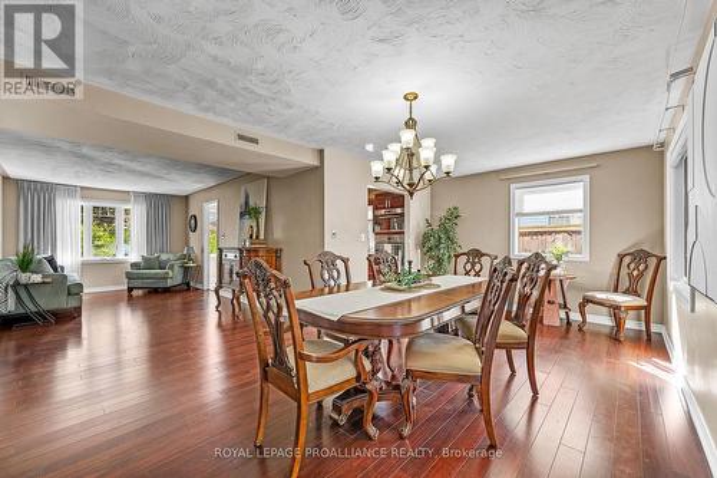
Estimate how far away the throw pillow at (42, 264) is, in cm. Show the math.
Opposite edges: (31, 271), (54, 271)
Actual size: about 32.9 cm
Apparent size = 54 - 31 = 23 px
Focal length: about 320 px
Depth = focal length * actual size / apparent size = 320 * 32.9 / 23 = 457.7 cm
